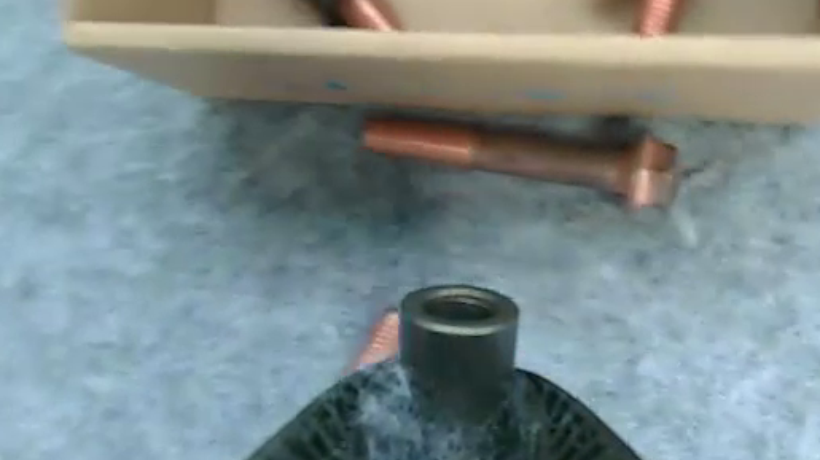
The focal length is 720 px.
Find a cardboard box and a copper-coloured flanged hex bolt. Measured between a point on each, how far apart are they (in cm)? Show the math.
Cardboard box: at (801, 18), depth: about 16.4 cm
Copper-coloured flanged hex bolt: at (639, 172), depth: about 15.8 cm
Offset across the image: about 5.2 cm
Depth offset = 16.4 - 15.8 = 0.6 cm
Distance = sqrt(offset across the image^2 + depth offset^2) = sqrt(5.2^2 + 0.6^2) = 5.2 cm
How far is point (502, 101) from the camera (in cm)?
16.0
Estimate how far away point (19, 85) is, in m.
0.20
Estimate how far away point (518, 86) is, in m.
0.14
